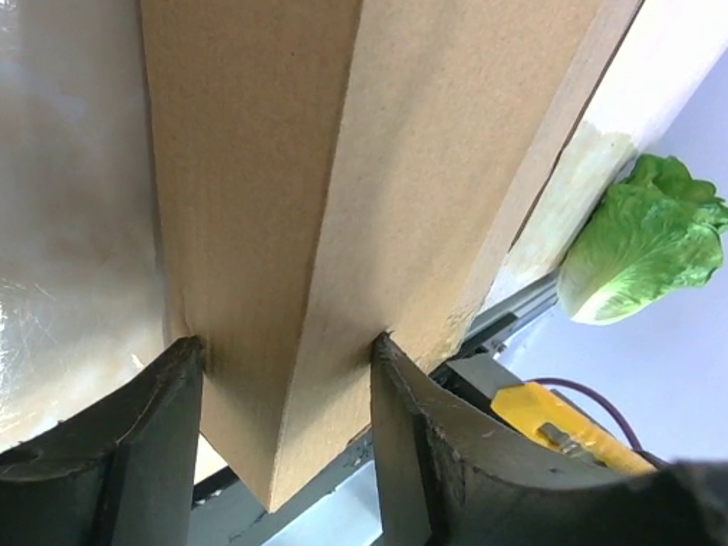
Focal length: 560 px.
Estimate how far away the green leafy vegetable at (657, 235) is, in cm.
51.0
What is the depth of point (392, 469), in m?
0.110
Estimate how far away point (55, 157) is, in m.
0.105
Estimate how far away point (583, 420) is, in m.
0.193
